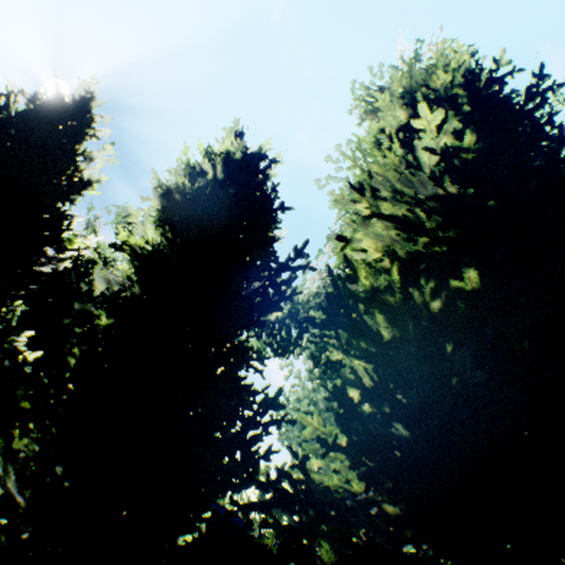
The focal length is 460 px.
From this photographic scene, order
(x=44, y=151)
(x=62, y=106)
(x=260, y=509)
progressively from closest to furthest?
(x=260, y=509), (x=44, y=151), (x=62, y=106)

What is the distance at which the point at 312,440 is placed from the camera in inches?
1004

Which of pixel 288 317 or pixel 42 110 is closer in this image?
pixel 42 110

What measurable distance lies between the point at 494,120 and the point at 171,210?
22.4 feet

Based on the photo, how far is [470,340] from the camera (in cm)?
673

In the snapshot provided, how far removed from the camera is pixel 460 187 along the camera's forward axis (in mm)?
8761

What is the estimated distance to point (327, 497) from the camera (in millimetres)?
6467

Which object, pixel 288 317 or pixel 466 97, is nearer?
pixel 466 97

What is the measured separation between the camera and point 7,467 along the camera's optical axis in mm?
6429

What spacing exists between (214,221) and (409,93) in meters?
5.48

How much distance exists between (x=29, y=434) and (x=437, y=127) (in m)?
9.42

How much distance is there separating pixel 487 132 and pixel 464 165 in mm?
1925

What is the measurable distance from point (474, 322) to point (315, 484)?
9.91 feet

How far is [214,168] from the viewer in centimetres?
946

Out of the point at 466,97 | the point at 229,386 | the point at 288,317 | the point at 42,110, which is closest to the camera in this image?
the point at 229,386

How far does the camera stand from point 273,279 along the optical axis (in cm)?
909

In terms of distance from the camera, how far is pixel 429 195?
8.32 metres

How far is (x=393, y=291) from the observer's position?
24.2 ft

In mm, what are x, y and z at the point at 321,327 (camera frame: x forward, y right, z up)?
(6563, 519, -603)

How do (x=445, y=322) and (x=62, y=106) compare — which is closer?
(x=445, y=322)

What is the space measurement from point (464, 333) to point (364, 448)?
205 centimetres

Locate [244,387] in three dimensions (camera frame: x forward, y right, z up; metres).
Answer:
(6.95, -0.57, -1.54)

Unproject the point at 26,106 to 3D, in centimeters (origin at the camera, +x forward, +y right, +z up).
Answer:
(1146, -688, 473)
